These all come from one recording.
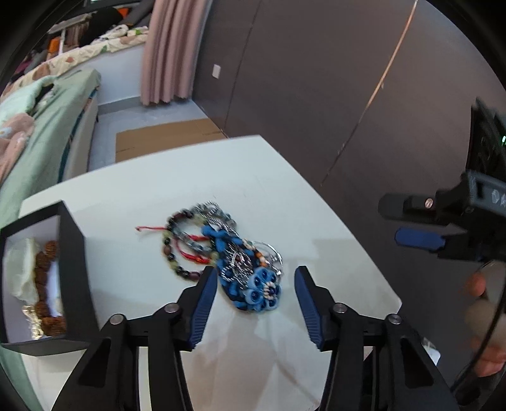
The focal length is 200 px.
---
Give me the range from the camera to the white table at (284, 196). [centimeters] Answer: 25.5 cm
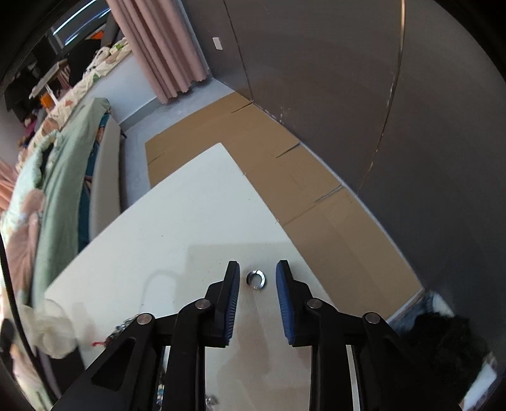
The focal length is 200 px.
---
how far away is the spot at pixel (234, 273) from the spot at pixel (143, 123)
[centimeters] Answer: 156.6 cm
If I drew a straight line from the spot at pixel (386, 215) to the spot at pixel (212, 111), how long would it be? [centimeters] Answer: 101.5 cm
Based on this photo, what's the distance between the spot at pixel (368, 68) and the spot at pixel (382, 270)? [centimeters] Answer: 54.2 cm
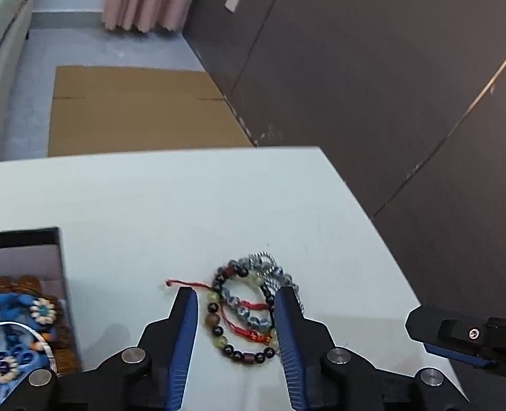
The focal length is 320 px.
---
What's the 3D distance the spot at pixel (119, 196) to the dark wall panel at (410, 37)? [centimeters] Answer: 67.8 cm
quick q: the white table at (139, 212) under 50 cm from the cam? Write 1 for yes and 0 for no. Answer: 1
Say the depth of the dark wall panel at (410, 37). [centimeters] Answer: 57.0 cm
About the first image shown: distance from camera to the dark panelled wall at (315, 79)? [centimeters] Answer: 52.2 cm
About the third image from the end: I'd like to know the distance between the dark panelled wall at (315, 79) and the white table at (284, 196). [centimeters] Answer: 55.4 cm
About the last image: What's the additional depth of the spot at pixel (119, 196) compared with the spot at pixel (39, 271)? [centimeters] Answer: 8.5 cm
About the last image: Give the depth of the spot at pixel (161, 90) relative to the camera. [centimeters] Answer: 111.4 cm
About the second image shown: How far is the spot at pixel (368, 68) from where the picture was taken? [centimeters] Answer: 25.9 cm
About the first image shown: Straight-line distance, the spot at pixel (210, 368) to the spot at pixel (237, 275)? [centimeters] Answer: 8.6 cm
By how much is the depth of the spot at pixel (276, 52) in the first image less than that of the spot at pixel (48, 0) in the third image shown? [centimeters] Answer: 43.8 cm
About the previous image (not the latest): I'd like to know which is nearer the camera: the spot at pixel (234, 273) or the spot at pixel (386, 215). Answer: the spot at pixel (234, 273)
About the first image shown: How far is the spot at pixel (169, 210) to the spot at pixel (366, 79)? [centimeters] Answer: 60.6 cm
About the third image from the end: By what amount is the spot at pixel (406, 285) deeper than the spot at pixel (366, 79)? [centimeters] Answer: 7.5 cm
